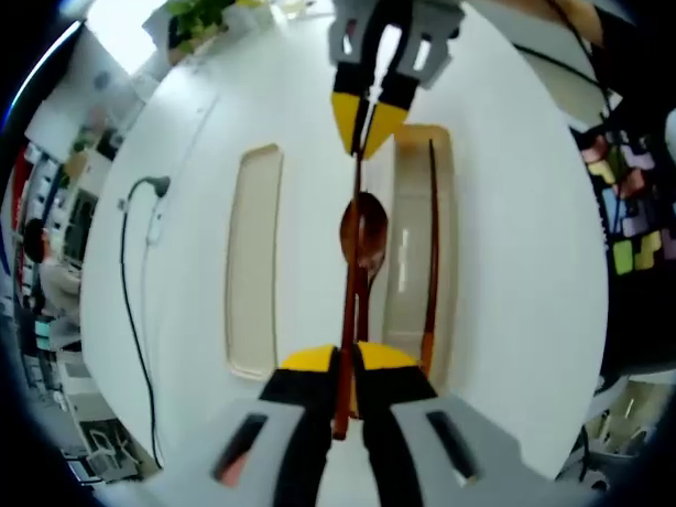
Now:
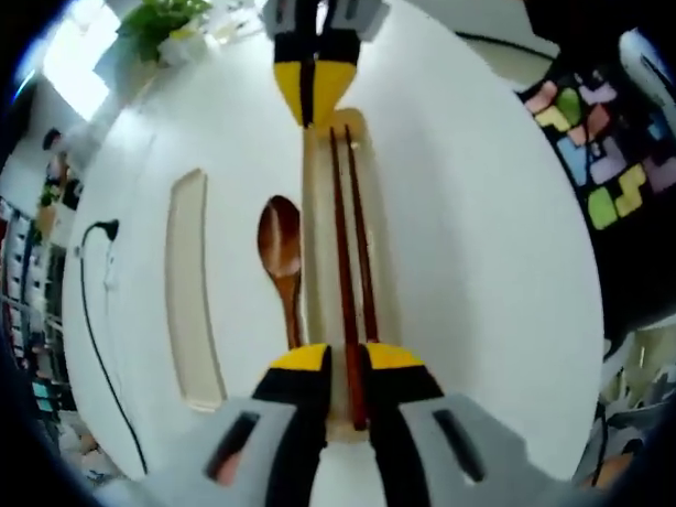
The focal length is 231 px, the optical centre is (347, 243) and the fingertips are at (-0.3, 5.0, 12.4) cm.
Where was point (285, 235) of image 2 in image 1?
[370, 230]
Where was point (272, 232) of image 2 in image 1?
[356, 225]
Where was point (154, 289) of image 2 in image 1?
[212, 253]
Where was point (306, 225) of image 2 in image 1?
[389, 225]
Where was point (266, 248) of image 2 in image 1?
[346, 238]
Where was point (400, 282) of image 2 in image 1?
[459, 289]
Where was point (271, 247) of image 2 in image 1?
[352, 238]
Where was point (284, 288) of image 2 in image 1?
[360, 278]
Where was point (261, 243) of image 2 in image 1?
[343, 232]
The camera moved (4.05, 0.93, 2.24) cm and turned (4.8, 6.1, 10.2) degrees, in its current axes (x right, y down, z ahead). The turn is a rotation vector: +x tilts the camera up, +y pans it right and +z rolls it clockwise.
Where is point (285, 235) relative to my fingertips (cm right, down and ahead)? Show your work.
Same point in image 1: (370, 230)
Lens distortion: small
Without the rotation = (370, 230) rotated by (-4.8, -6.1, -10.2) degrees = (344, 248)
Disparity in x = 344 - 285 = 59 px
Pixels from centre = 344 - 347 = -3 px
Depth = (focal length * move right - pixels from centre * move ahead) / disparity = (231 * 4.05 - (-3) * 2.24) / 59 = (935.55 - (-6.72)) / 59 = 942.27 / 59 = 16.0 cm
Right of the camera = (x - centre x) * depth / focal length = (285 - 347) * 16.0 / 231 = -4.3 cm
Down from the camera = (y - centre y) * depth / focal length = (235 - 243) * 16.0 / 231 = -0.6 cm
From the fingertips = (right, down, depth) - fingertips = (-4.3, -0.6, 16.0) - (-0.3, 5.0, 12.4) = (-4.0, -5.6, 3.6) cm
Is that point where the fingertips would close? no
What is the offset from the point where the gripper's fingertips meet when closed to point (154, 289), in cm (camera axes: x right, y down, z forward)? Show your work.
Same point in image 1: (212, 253)
Lens distortion: too large to triangulate
Estimated depth: about 17.7 cm
Right of the camera: about -20.5 cm
Down from the camera: about 4.9 cm
From the fingertips = (right, down, depth) - fingertips = (-20.5, 4.9, 17.7) - (-0.3, 5.0, 12.4) = (-20.2, -0.1, 5.3) cm
Is that point where the fingertips would close? no
